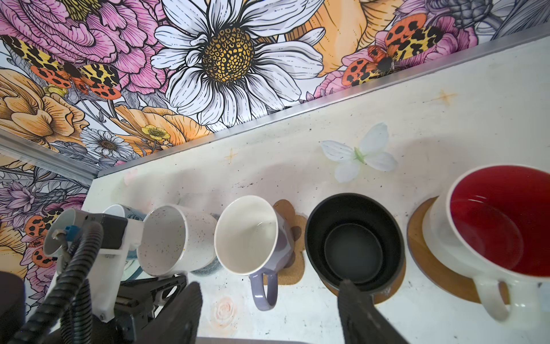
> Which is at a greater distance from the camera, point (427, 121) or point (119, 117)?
point (119, 117)
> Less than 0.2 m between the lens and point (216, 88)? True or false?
false
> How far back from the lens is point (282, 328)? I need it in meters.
0.259
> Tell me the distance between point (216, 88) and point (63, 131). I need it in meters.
0.442
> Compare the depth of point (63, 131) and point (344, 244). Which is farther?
point (63, 131)
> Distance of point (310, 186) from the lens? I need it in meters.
0.321
